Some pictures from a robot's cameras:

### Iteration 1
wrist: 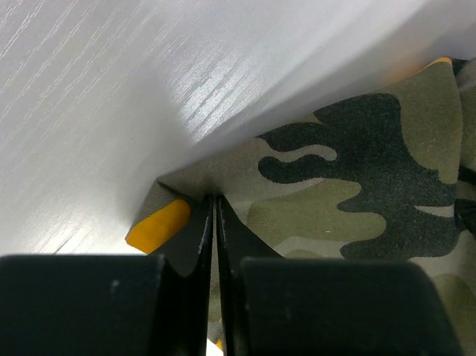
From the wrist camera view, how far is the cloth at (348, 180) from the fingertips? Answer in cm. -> 6 cm

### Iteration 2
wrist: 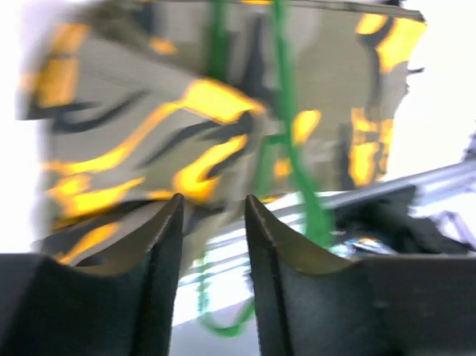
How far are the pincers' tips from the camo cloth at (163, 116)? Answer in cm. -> 9 cm
